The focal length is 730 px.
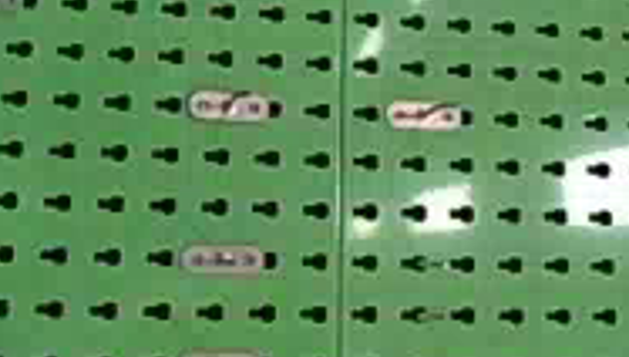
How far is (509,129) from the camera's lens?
76.4cm

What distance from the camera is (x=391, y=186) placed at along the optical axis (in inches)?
29.28

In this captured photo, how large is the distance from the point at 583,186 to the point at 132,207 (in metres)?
0.464

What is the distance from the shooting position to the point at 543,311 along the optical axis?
75.4 centimetres

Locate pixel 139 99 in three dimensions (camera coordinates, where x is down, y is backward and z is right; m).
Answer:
(-0.080, -0.717, -0.175)

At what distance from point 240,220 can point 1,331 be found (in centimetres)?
24.4

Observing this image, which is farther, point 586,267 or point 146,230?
point 586,267

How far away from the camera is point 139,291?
2.306ft

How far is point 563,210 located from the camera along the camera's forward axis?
76.8 cm

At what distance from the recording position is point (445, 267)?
2.441ft

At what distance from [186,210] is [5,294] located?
18.5cm

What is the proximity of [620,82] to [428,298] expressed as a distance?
0.315 metres

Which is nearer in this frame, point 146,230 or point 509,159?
point 146,230

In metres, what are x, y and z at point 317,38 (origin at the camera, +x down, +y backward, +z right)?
(-0.146, -0.746, 0.003)

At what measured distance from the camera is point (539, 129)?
0.770 m

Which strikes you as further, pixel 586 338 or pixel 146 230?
pixel 586 338

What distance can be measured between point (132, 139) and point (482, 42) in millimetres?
379

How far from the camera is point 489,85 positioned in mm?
766

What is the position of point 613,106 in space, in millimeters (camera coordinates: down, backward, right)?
(-79, -784, 322)

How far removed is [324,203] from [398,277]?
104 millimetres

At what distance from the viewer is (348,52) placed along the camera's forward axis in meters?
0.749
